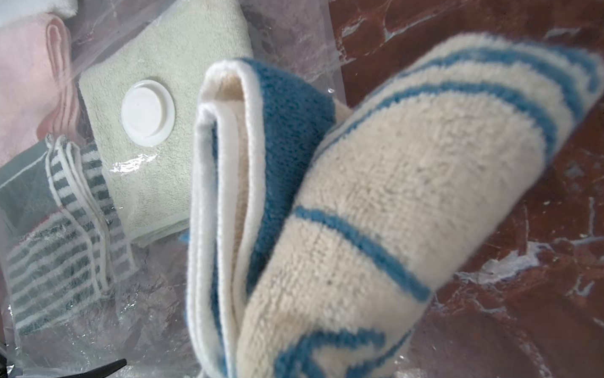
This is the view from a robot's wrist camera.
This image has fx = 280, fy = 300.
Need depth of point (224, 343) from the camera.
~69 millimetres
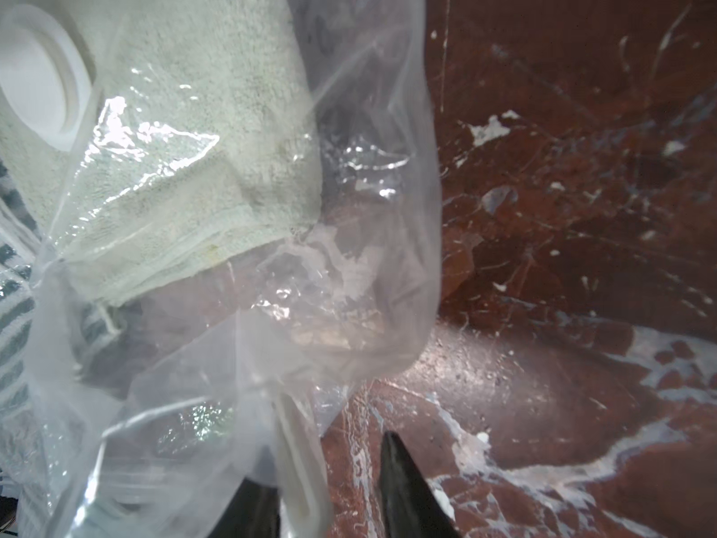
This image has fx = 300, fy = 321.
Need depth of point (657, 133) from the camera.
~103 millimetres
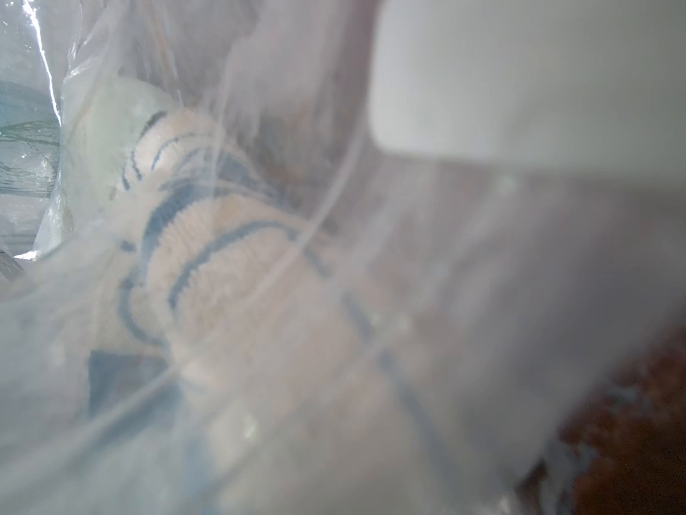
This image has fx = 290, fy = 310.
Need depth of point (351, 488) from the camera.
~79 millimetres
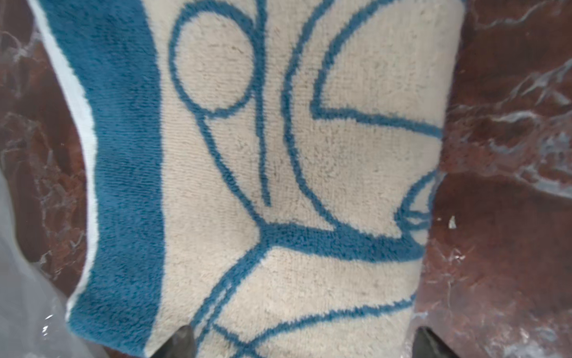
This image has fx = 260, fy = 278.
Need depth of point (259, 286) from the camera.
~124 millimetres
